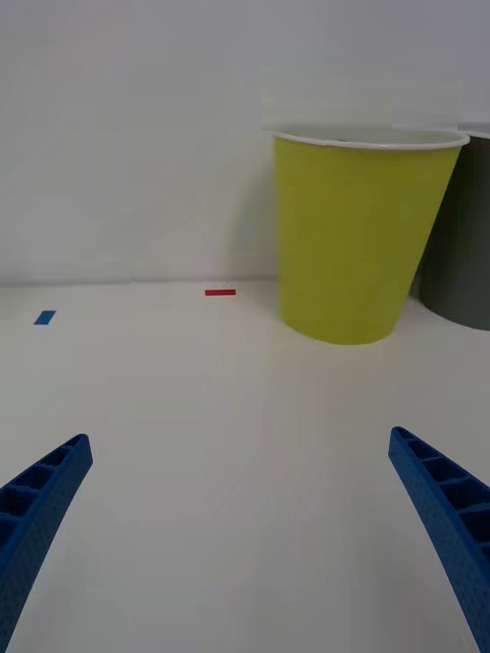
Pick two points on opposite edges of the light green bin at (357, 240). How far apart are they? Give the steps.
Actual size ≈ 28.5 cm
Edge pixels: (361, 344), (371, 128)
Size in pixels = √((371 - 361)² + (344 - 128)²) = 216 px
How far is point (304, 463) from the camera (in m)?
0.339
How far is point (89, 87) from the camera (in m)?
0.485
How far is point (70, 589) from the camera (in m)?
0.248
